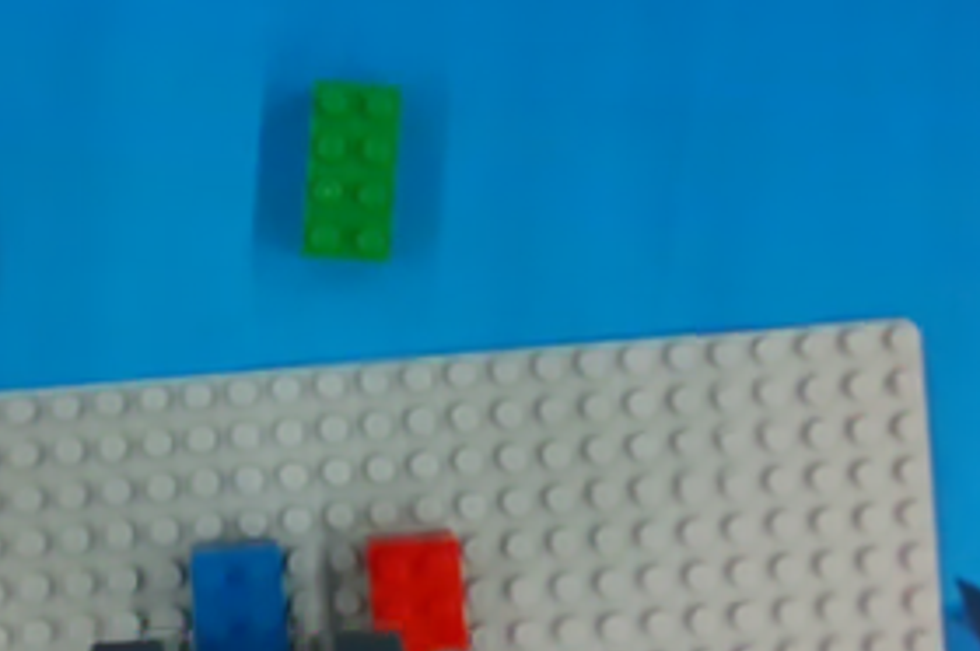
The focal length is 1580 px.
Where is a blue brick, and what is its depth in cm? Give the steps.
Location: (246, 596)
Edges: (190, 624), (287, 619)
Size in pixels = √((287 − 190)² + (624 − 619)²) = 97 px
True size ≈ 1.7 cm
Depth = focal length × true size ÷ size in pixels = 1580 × 1.7 ÷ 97 = 27.7 cm
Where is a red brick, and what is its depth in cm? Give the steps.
Location: (414, 593)
Edges: (372, 601), (463, 592)
Size in pixels = √((463 − 372)² + (601 − 592)²) = 91 px
True size ≈ 1.6 cm
Depth = focal length × true size ÷ size in pixels = 1580 × 1.6 ÷ 91 = 27.8 cm
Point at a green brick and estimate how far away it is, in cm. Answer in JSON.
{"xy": [351, 169], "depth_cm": 27.7}
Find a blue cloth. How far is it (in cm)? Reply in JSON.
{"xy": [708, 12], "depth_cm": 28.7}
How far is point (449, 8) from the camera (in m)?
0.286
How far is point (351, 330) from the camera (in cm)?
28.5
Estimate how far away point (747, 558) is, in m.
0.286
